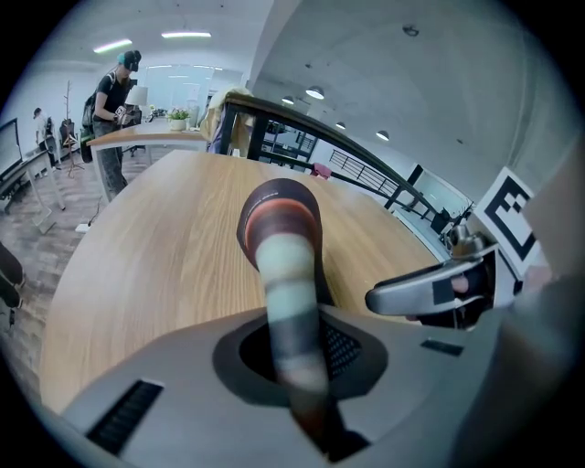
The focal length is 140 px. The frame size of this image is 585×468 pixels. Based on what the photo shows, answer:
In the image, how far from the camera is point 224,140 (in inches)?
20.99

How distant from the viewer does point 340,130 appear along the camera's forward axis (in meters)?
5.217

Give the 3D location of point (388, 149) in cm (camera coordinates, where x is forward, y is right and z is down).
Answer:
(426.5, 376.5, -334.5)

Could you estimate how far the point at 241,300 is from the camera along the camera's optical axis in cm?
13.6

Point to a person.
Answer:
[113,101]

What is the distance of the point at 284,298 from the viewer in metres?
0.086

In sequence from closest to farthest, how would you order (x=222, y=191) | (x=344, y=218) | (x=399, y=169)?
(x=222, y=191) → (x=344, y=218) → (x=399, y=169)

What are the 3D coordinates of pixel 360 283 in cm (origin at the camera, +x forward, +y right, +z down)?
(21.8, 11.9, 8.8)

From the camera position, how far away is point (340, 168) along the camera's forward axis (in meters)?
6.321

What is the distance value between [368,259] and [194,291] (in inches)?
12.67

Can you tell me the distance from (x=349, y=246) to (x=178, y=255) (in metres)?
0.311

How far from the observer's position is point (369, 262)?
275 millimetres

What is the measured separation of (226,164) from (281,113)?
370mm

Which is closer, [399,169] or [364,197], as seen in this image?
[364,197]

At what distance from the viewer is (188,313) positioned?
103mm

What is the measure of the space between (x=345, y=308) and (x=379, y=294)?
0.276ft

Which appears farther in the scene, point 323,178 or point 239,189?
point 323,178

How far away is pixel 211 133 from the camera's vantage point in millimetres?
518
